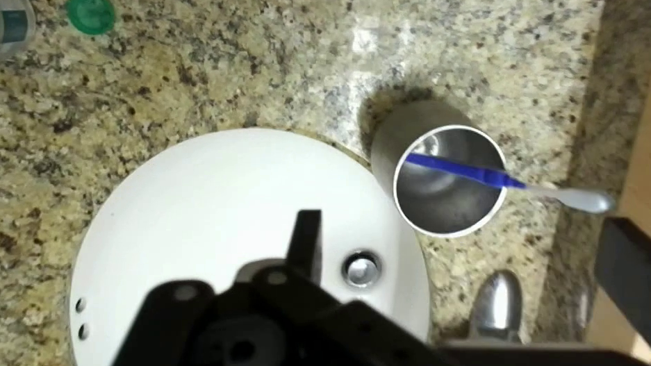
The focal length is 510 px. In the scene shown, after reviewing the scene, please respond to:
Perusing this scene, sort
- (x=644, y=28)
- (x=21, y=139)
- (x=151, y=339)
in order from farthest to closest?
(x=21, y=139) → (x=644, y=28) → (x=151, y=339)

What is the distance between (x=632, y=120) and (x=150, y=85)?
1.231ft

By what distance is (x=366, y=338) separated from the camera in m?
0.088

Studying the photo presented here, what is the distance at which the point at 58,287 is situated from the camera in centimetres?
46.8

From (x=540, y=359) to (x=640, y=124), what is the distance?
342 millimetres

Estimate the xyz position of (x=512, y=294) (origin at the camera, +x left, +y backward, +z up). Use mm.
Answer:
(-183, -489, -109)

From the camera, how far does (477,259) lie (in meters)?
0.483

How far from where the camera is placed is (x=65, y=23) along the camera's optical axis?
0.394 meters

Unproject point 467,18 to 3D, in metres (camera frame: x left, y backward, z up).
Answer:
(-0.115, -0.403, 0.134)

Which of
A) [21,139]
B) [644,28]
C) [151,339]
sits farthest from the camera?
[21,139]

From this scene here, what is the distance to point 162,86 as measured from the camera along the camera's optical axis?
411mm

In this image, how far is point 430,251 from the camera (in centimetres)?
47.8

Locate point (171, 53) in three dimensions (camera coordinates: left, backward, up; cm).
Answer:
(11.8, -40.3, 10.0)

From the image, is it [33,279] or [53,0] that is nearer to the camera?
[53,0]

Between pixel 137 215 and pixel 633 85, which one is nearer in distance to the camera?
pixel 633 85

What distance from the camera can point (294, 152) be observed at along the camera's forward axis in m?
0.438

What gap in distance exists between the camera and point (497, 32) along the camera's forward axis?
0.409m

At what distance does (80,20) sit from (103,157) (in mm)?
107

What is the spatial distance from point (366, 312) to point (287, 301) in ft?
0.066

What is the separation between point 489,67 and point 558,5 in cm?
7.6

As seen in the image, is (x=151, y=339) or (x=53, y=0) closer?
(x=151, y=339)

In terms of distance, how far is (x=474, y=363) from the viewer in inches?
3.45

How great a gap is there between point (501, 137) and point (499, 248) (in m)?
0.112
